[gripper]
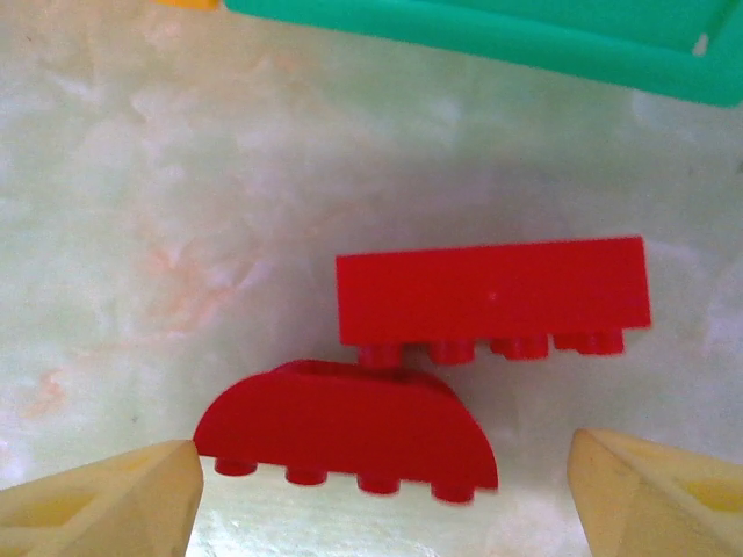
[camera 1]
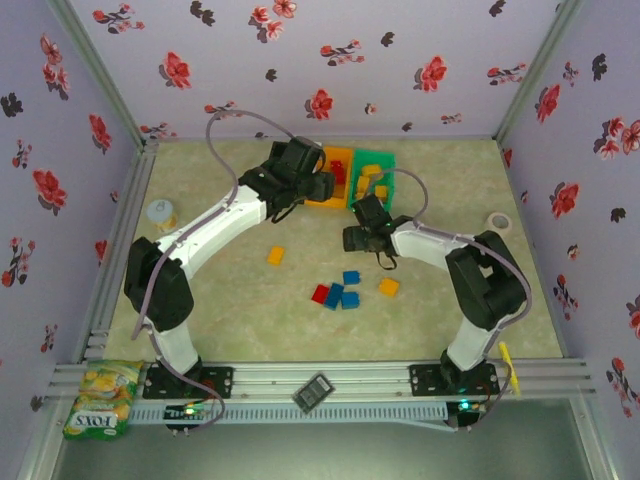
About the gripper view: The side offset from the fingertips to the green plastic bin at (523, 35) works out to 0.03 m to the right.
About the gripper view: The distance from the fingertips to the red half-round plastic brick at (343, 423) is 0.01 m.
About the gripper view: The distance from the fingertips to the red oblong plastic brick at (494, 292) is 0.04 m.
